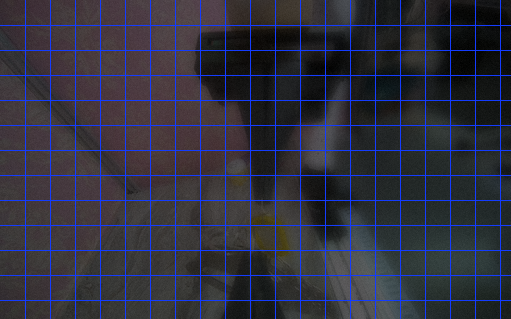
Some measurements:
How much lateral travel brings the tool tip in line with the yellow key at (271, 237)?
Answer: That's 1.3 cm right.
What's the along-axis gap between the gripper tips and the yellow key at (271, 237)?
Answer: Around 2.3 cm forward.
